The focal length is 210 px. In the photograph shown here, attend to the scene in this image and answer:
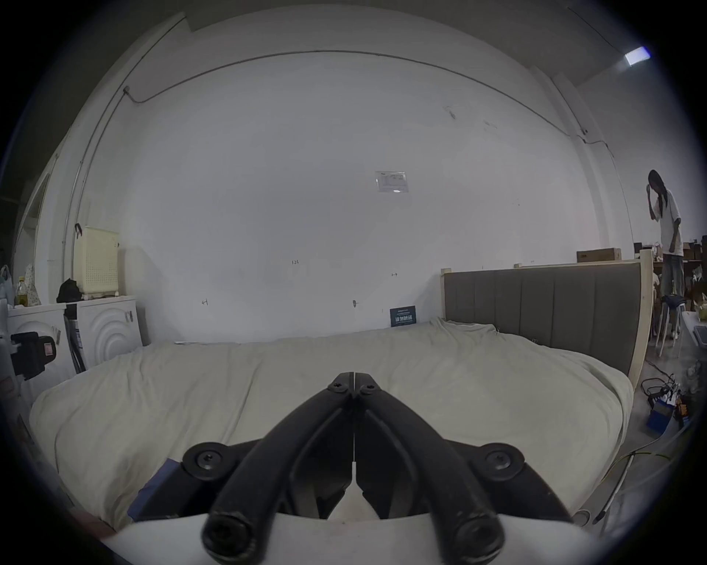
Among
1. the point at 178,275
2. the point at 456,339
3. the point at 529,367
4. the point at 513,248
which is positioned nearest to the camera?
the point at 529,367

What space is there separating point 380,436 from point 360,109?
6.123 ft

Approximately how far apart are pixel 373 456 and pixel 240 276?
1322 mm

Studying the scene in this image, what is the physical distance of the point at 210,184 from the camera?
3.726 ft

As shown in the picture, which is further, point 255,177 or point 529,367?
point 255,177

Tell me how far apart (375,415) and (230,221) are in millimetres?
1429

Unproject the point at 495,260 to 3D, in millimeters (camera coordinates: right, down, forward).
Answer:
(1151, -184, 1442)

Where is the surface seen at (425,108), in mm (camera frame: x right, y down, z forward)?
(638, -1543, 1358)

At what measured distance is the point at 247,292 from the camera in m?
1.19

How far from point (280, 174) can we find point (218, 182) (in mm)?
453

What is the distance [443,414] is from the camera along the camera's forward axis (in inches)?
15.36

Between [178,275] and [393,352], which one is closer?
[393,352]

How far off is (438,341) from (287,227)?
1051 millimetres

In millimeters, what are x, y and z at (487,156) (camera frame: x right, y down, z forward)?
(1246, -1178, 1448)

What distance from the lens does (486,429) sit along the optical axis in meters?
0.30

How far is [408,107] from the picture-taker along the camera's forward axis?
133.6cm

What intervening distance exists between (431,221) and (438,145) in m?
0.71

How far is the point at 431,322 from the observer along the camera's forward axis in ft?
3.81

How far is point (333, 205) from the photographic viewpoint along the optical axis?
4.137 feet

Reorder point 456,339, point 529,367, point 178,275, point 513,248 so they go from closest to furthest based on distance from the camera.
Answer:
point 529,367
point 456,339
point 178,275
point 513,248

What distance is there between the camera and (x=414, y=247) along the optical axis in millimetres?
1336

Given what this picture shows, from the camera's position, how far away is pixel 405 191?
1330 millimetres

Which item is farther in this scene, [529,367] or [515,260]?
[515,260]
